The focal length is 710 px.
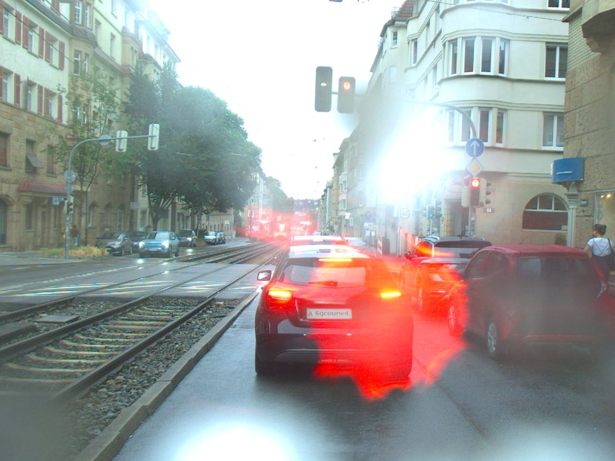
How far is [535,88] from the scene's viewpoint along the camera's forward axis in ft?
112

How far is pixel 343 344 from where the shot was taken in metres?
7.50

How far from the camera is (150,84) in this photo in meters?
58.0

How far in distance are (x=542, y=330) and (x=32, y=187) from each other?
36.7 m

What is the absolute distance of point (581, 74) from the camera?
60.2 feet

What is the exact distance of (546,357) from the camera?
897 cm

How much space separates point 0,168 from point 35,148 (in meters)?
5.41

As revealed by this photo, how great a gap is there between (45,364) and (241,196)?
7029cm

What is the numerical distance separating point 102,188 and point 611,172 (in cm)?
4538

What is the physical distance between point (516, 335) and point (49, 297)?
10.5 metres

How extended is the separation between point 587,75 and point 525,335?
11.2 meters

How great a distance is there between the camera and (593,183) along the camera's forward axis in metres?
17.3

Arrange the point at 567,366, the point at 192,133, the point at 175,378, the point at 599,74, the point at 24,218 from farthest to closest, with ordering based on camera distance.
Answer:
1. the point at 192,133
2. the point at 24,218
3. the point at 599,74
4. the point at 567,366
5. the point at 175,378

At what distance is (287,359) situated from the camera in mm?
7530

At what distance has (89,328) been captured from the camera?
12041 millimetres

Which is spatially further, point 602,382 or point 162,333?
point 162,333

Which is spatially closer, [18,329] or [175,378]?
[175,378]

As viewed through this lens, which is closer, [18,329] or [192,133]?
[18,329]

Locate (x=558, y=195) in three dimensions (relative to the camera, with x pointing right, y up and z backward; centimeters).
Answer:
(1227, 165, -3442)

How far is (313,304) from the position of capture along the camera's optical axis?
24.8 ft

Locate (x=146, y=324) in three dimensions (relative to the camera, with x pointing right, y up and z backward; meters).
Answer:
(-2.91, -1.63, -12.97)

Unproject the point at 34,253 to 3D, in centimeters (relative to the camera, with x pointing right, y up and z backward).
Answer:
(-1525, -124, -4031)

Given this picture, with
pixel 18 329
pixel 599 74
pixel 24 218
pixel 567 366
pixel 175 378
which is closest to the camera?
pixel 175 378
